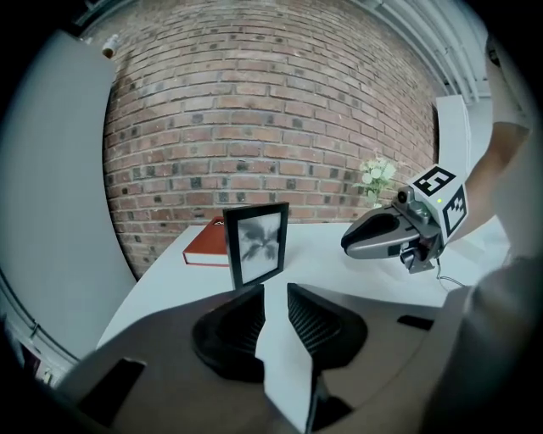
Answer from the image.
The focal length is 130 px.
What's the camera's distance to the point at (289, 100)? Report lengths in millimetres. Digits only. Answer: 380
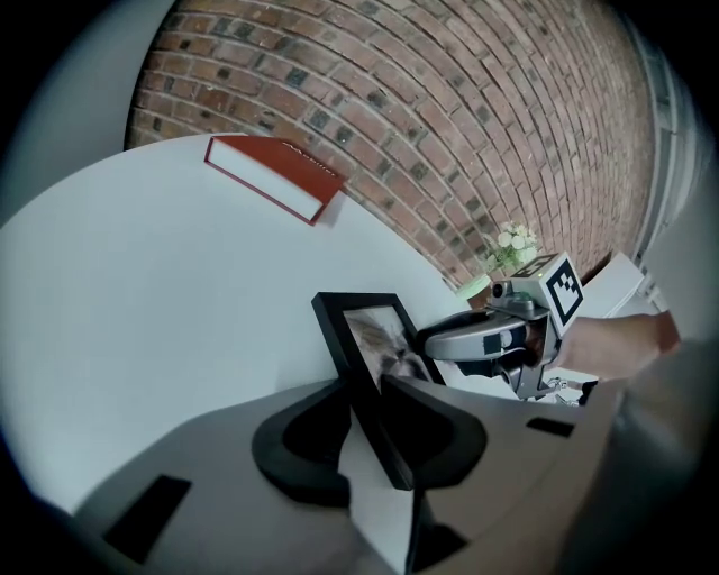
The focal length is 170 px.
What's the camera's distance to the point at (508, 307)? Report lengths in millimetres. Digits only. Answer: 158
